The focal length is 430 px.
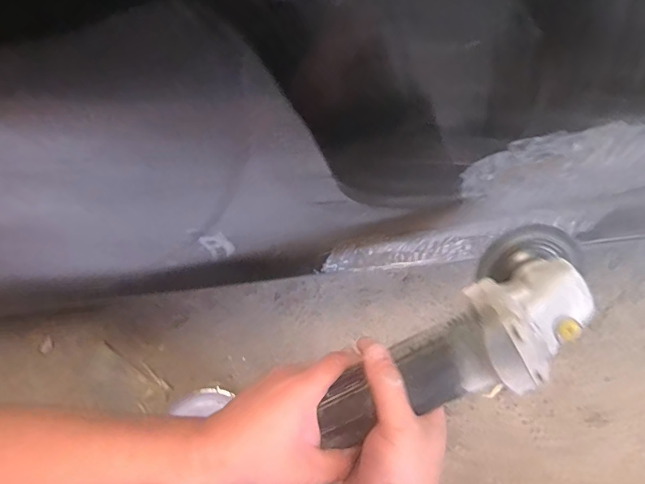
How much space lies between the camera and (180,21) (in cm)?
21.7

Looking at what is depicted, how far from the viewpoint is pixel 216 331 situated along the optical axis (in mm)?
891

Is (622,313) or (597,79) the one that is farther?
(622,313)

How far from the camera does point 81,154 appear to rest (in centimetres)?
28.7

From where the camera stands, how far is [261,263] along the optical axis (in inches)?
21.11

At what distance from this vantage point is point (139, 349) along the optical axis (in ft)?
2.850

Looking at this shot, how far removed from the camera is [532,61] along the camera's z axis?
0.251 meters

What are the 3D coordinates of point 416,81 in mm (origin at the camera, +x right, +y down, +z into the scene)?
(57, -97, 257)

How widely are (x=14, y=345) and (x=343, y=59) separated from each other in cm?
92.3

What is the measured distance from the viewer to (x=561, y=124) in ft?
1.017

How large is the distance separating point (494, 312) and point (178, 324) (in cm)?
72.4

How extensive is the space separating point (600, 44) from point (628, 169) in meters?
0.197

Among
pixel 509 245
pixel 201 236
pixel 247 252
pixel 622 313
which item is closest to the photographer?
pixel 509 245

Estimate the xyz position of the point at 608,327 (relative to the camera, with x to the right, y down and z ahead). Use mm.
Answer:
(592, 176, 849)

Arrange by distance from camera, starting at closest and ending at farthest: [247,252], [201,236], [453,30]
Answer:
1. [453,30]
2. [201,236]
3. [247,252]

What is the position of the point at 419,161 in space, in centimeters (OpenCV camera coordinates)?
(7.6, -6.3, 33.5)

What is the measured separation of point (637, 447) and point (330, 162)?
2.771 ft

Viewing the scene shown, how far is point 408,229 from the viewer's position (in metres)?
0.492

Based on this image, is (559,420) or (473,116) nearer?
(473,116)

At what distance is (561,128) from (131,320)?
2.691 ft

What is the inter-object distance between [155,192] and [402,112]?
0.190 metres

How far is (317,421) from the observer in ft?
1.095

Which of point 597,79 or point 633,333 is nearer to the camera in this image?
point 597,79
